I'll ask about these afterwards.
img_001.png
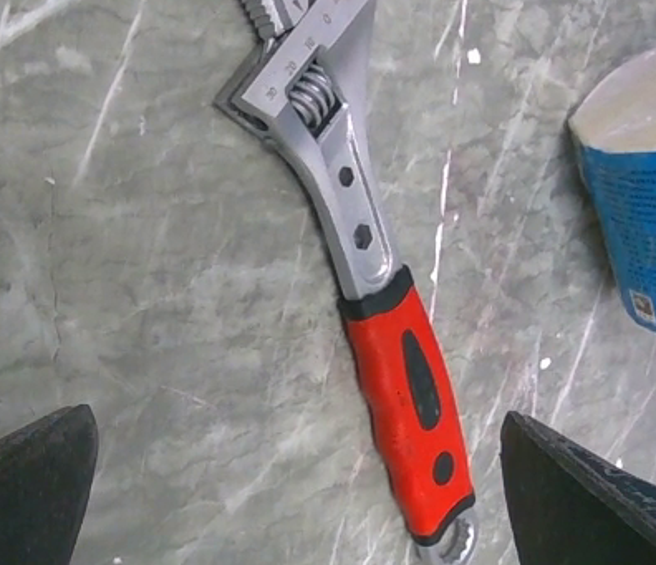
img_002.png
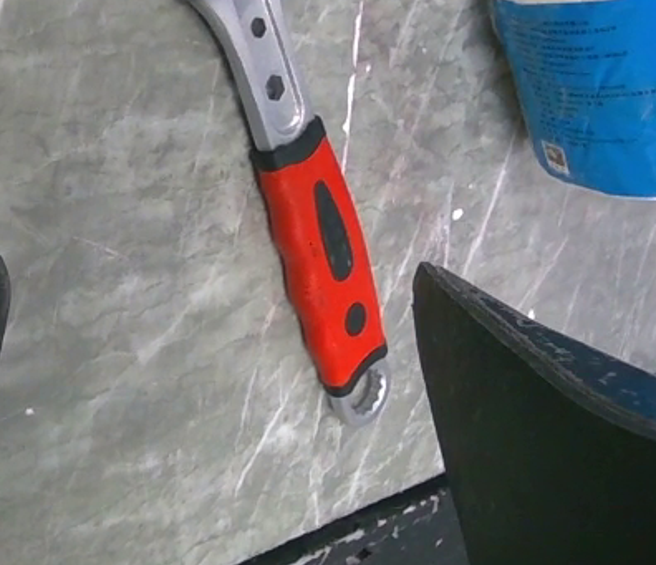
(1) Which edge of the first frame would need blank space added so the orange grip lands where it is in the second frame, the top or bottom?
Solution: bottom
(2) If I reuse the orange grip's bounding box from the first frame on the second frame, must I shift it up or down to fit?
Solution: up
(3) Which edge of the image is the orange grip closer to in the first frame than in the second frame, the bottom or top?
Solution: bottom
